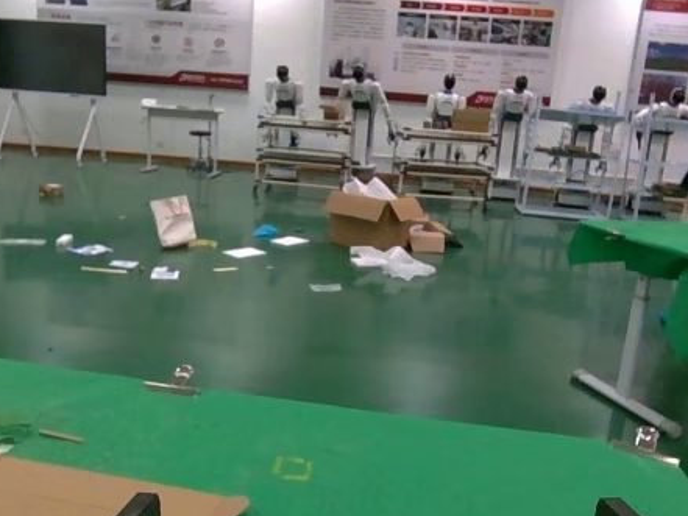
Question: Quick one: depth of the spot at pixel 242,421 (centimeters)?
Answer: 74.4 cm

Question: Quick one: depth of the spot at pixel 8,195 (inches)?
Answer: 211.1 in

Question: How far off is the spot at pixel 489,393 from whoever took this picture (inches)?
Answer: 101.7 in

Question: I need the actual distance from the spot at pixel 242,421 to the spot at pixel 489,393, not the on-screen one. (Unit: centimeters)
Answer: 201.6 cm

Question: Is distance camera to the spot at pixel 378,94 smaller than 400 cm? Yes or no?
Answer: No

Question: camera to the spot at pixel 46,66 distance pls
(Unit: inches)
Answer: 273.4 in

